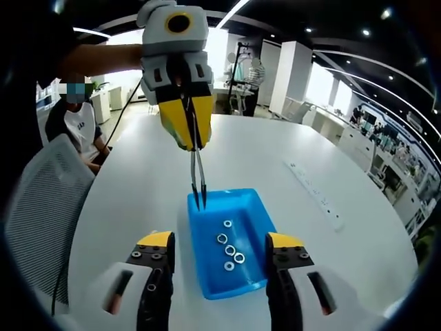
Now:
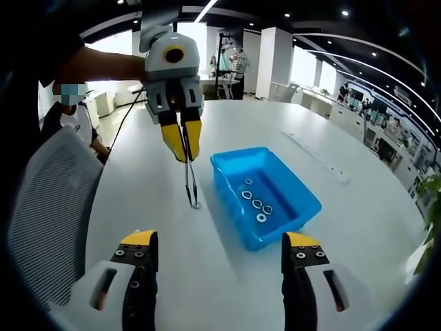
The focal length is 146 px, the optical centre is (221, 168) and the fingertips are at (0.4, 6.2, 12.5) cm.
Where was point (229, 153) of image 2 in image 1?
[213, 193]
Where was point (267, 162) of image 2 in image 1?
[251, 204]
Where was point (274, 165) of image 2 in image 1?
[257, 210]
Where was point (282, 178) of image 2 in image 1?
[262, 228]
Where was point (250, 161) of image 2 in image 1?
[234, 201]
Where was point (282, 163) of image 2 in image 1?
[264, 209]
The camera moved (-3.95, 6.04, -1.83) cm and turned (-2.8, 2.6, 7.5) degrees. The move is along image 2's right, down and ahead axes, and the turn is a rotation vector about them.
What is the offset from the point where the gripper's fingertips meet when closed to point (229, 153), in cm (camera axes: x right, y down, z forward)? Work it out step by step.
Same point in image 1: (213, 193)
Lens distortion: small
With the camera's turn undone = (213, 193) rotated by (2.8, -2.6, -7.5) degrees = (209, 187)
Shift in y = 187 - 153 = 34 px
Pixels from centre = 187 - 168 = 19 px
Depth = (focal length * move down - pixels from centre * move ahead) / shift = (146 * 6.04 - 19 * (-1.83)) / 34 = (881.84 - (-34.77)) / 34 = 916.61 / 34 = 27.0 cm
Right of the camera = (x - centre x) * depth / focal length = (229 - 221) * 27.0 / 146 = 1.5 cm
Down from the camera = (y - centre y) * depth / focal length = (153 - 168) * 27.0 / 146 = -2.8 cm
From the fingertips = (right, down, depth) - fingertips = (1.5, -2.8, 27.0) - (0.4, 6.2, 12.5) = (1.1, -9.0, 14.5) cm
Between the fingers? no
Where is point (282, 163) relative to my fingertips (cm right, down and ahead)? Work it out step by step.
Same point in image 1: (264, 209)
Lens distortion: too large to triangulate
Estimated depth ≈ 24.6 cm
Right of the camera ≈ 10.9 cm
Down from the camera ≈ -0.9 cm
From the fingertips = (right, down, depth) - fingertips = (10.9, -0.9, 24.6) - (0.4, 6.2, 12.5) = (10.5, -7.1, 12.1) cm
Between the fingers? no
